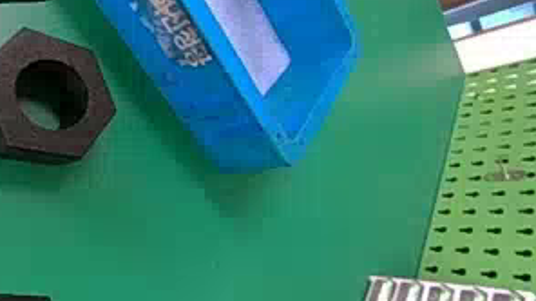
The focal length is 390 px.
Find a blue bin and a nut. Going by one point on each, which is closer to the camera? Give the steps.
Blue bin: pixel (256, 122), depth ≈ 35.6 cm
Nut: pixel (42, 73), depth ≈ 30.6 cm
Compare the depths: 30.6 < 35.6
Closer: nut
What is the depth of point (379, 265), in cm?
67.1
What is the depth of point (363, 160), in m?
0.68
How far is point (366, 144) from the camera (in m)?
0.70
